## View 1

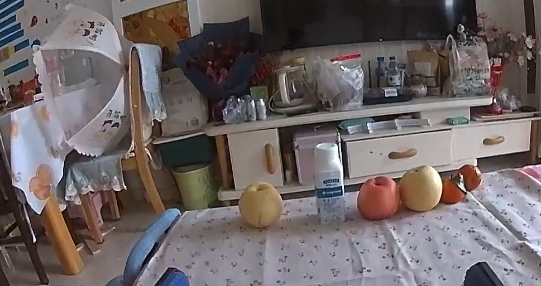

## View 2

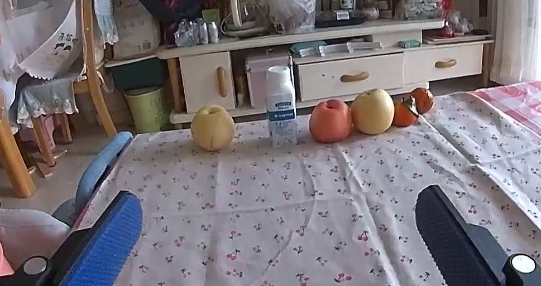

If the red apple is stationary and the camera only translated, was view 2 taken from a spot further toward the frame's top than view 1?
no
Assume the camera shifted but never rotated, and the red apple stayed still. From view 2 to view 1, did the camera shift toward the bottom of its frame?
no
